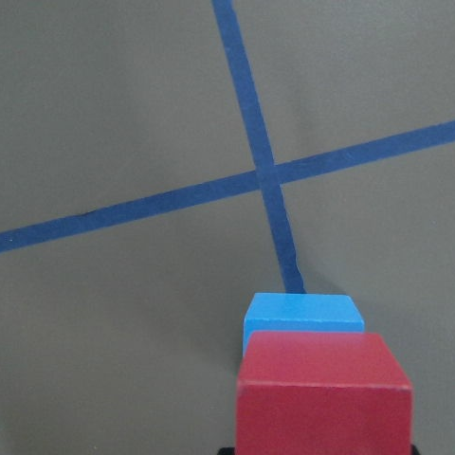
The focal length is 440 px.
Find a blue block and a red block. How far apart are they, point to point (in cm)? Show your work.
Blue block: at (271, 312), depth ≈ 18.6 cm
Red block: at (324, 392), depth ≈ 12.6 cm
Offset in the image plane ≈ 2.1 cm
Depth offset = 18.6 − 12.6 = 6.0 cm
Straight-line distance = √(offset in the image plane² + depth offset²) = √(2.1² + 6.0²) = 6.4 cm
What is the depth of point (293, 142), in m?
0.220
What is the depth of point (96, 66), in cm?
22.1
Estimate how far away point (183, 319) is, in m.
0.227
